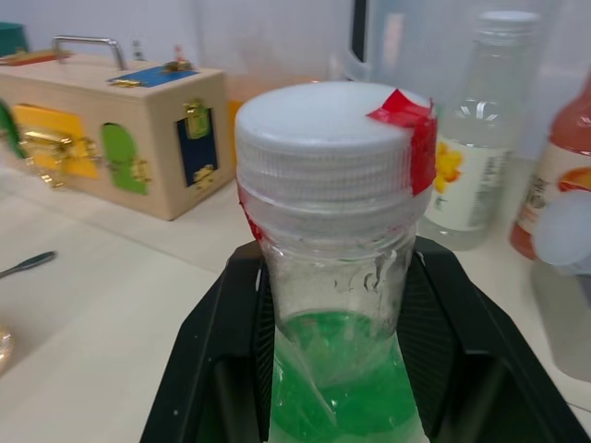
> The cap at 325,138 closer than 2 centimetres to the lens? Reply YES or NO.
NO.
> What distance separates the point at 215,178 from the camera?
43.3 centimetres.
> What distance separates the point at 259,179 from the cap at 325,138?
1.3 centimetres.
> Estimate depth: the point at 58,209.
39.9 centimetres.
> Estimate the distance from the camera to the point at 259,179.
6.1 centimetres.
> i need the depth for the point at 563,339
22.6 centimetres.
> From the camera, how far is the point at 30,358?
24.3 centimetres.
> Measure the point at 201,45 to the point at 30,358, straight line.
39.3 centimetres.
